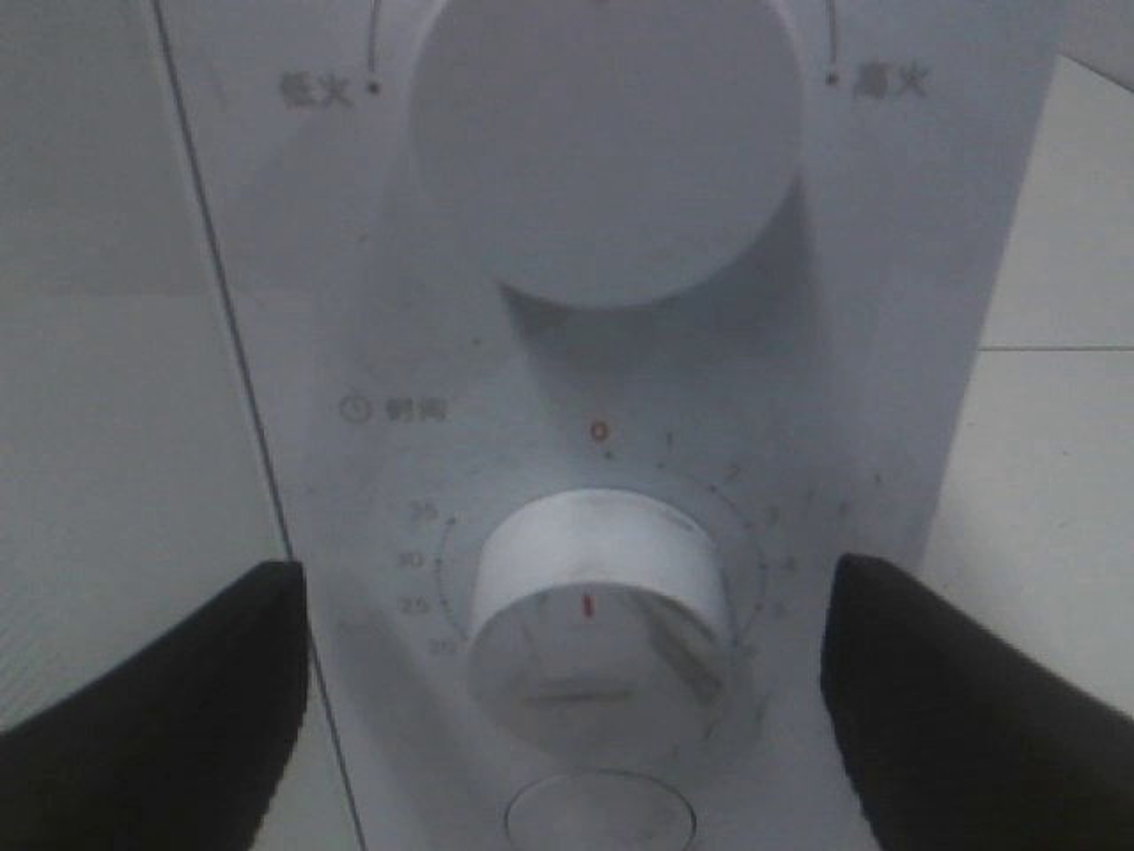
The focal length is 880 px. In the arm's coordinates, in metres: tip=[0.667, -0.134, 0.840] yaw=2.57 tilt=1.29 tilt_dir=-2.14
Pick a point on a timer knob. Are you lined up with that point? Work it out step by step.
Timer knob: pixel (594, 621)
Spot straight below the gripper: (567, 620)
Error right in the image ≈ 0.004 m
Error up in the image ≈ -0.004 m
Image right, in the arm's axes = (cos(yaw), sin(yaw)) = (cos(2.57), sin(2.57)) = (-0.841, 0.541)
Image up, in the arm's axes = (-sin(yaw), cos(yaw)) = (-0.541, -0.841)
Move = error right · image right + error up · image up = 0.004 · (-0.841, 0.541) + (-0.004) · (-0.541, -0.841) = (-0.001, 0.006) m
New position = tip + move = (0.667, -0.134) + (-0.001, 0.006) = (0.666, -0.128) m
Distance to move = √((-0.001)² + 0.006²) = 0.006 m
Lined up (within 0.02 m)? 0.006 < 0.02, so yes
